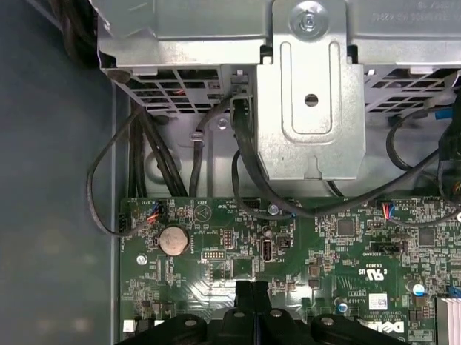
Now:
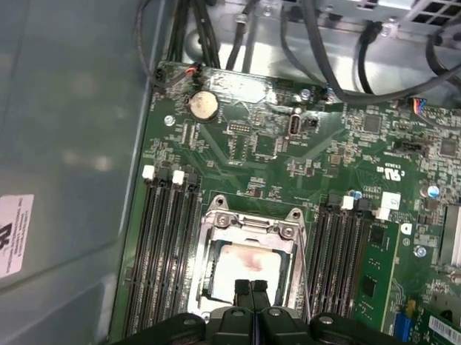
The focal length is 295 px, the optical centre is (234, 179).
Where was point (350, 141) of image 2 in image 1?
[327, 248]
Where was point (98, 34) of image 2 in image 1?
[44, 256]
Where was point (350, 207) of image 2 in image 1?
hidden
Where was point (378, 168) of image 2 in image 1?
[359, 271]
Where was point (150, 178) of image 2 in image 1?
[131, 331]
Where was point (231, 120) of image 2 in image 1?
[204, 248]
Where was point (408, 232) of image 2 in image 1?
[401, 330]
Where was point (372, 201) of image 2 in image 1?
[359, 305]
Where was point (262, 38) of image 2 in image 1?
[222, 151]
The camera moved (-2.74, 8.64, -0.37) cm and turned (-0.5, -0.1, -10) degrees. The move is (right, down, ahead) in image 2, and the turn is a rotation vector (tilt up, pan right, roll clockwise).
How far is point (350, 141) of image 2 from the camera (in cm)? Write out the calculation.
In image 1: (327, 248)
Lens distortion: small
Corrected for the turn = (327, 248) rotated by (0.5, 0.1, 10) degrees = (314, 260)
Parallax in y = 260 - 141 = 119 px
Pixels from centre = 260 - 179 = 81 px
Depth = (focal length * move down - pixels from centre * move ahead) / parallax = (295 * 8.64 - 81 * (-0.37)) / 119 = (2548.8 - (-29.97)) / 119 = 2578.77 / 119 = 21.7 cm
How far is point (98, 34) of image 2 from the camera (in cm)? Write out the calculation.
In image 1: (44, 256)
Lens distortion: small
Corrected for the turn = (44, 256) rotated by (0.5, 0.1, 10) degrees = (35, 219)
Parallax in y = 219 - 34 = 185 px
Pixels from centre = 219 - 179 = 40 px
Depth = (focal length * move down - pixels from centre * move ahead) / parallax = (295 * 8.64 - 40 * (-0.37)) / 185 = (2548.8 - (-14.8)) / 185 = 2563.6 / 185 = 13.9 cm
